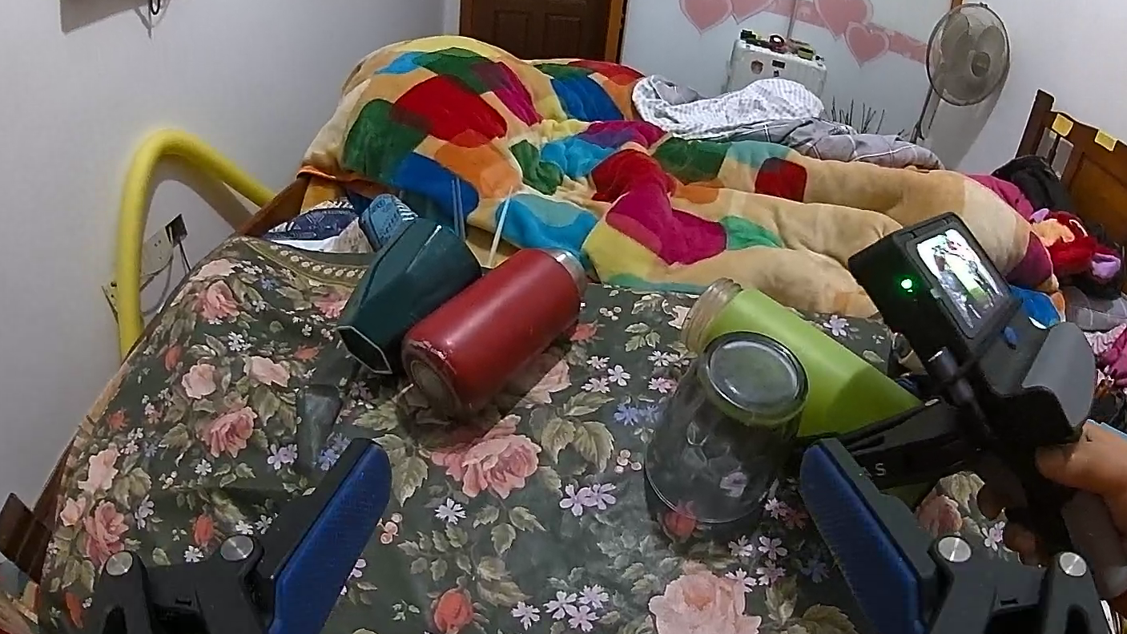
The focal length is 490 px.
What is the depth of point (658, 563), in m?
0.216
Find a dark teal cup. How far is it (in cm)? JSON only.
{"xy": [404, 293], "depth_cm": 27.3}
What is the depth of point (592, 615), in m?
0.194
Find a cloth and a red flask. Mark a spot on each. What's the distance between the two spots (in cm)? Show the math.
Cloth: at (516, 630), depth ≈ 18.6 cm
Red flask: at (492, 333), depth ≈ 26.3 cm
Offset across the image ≈ 13.3 cm
Depth offset = 26.3 − 18.6 = 7.7 cm
Straight-line distance = √(offset across the image² + depth offset²) = √(13.3² + 7.7²) = 15.4 cm
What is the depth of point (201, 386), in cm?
30.0
